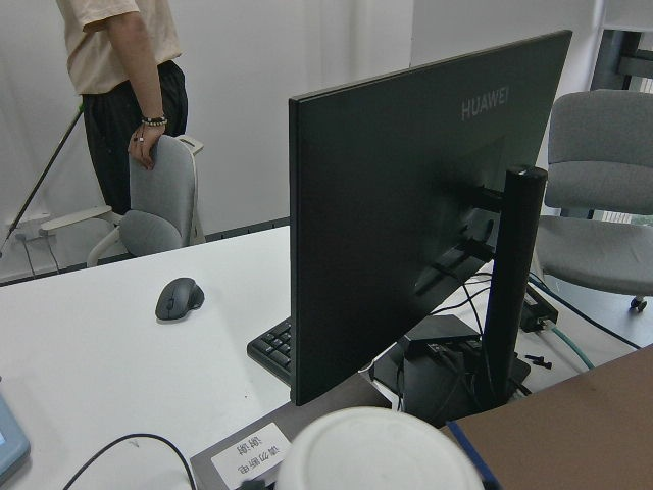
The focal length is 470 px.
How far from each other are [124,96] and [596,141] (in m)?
1.577

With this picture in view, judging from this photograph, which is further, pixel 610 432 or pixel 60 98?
pixel 60 98

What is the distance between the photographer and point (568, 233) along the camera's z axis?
167.1 centimetres

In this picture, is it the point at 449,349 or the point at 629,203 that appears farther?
the point at 629,203

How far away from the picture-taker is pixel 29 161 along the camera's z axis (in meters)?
1.927

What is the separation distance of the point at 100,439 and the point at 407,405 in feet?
1.323

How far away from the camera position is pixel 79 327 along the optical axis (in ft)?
2.670

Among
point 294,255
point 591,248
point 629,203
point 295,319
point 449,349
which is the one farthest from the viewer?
point 629,203

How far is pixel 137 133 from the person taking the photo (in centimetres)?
132.8

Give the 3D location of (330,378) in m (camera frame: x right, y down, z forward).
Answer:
(0.002, 0.142, 0.497)

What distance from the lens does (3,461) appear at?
0.553 m

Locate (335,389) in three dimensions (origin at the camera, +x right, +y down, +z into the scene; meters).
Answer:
(0.009, 0.183, 0.593)

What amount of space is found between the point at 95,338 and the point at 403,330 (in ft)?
1.731

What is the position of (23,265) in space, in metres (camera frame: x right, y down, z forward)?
(-1.353, 0.100, 2.097)

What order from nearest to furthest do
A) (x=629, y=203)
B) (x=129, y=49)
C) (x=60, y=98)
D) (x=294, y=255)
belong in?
(x=294, y=255), (x=129, y=49), (x=629, y=203), (x=60, y=98)

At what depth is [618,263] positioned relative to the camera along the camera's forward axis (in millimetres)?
1498

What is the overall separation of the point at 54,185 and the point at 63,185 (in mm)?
35

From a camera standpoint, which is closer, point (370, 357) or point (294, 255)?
point (294, 255)

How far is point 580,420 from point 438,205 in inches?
10.75

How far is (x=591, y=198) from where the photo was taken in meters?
1.740

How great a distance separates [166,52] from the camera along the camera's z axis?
140.9cm

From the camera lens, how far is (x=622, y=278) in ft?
4.723

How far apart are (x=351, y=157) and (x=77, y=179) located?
2008 mm
